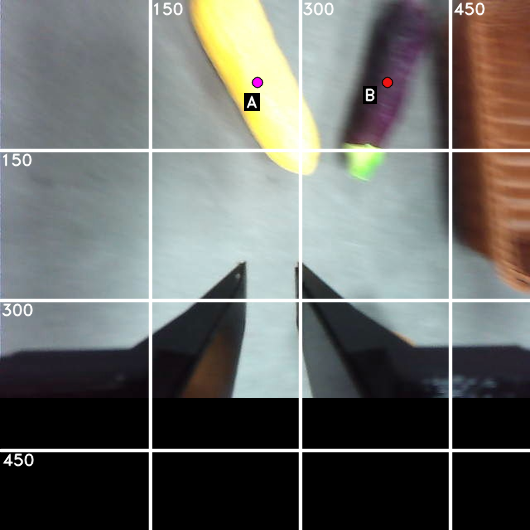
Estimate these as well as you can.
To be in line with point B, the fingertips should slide 9.4 cm to the right.
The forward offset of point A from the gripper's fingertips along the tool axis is 14.2 cm.
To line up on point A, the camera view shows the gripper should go up.
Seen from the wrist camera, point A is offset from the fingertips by 0.9 cm to the left.
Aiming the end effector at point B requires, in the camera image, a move up.
